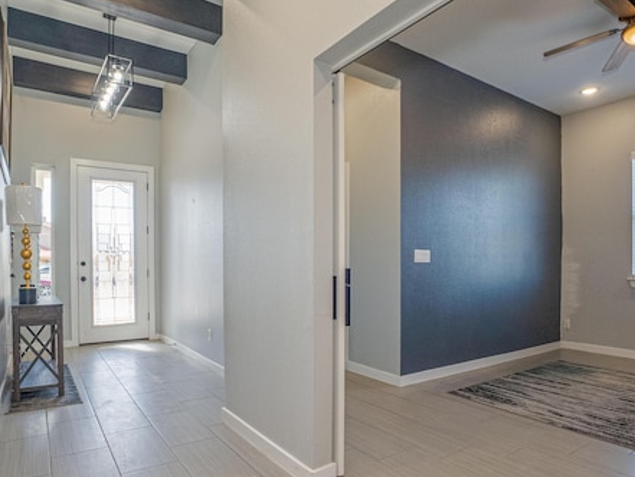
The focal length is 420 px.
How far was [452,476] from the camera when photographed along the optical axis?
6.98 feet

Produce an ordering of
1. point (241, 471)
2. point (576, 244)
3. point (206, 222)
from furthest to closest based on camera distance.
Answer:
point (576, 244) > point (206, 222) > point (241, 471)

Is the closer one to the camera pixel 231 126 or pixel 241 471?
pixel 241 471

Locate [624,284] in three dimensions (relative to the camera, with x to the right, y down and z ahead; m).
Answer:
(3.65, 0.55, 4.92)

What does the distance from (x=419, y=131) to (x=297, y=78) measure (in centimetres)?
212

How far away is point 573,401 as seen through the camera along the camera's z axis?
10.8 ft

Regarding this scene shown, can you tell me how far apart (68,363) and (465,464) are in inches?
166

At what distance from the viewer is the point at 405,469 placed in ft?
7.25

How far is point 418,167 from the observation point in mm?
4034

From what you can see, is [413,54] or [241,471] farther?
[413,54]

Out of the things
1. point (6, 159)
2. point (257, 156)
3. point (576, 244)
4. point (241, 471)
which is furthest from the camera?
point (576, 244)

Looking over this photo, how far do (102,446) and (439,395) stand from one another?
2.54 metres

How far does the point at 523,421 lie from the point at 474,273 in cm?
183

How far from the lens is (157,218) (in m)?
6.06

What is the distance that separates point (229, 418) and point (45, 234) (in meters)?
4.04

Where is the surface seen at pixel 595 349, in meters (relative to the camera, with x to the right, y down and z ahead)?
(3.46, 1.39, 5.10)

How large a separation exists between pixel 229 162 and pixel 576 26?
3069 mm

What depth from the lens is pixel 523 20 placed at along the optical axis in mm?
3467

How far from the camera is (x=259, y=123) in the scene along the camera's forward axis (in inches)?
102

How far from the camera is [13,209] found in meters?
3.46

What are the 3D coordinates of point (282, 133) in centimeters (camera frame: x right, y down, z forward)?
(-19, -57, 235)

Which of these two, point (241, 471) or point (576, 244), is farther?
point (576, 244)

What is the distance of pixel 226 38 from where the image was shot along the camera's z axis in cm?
302
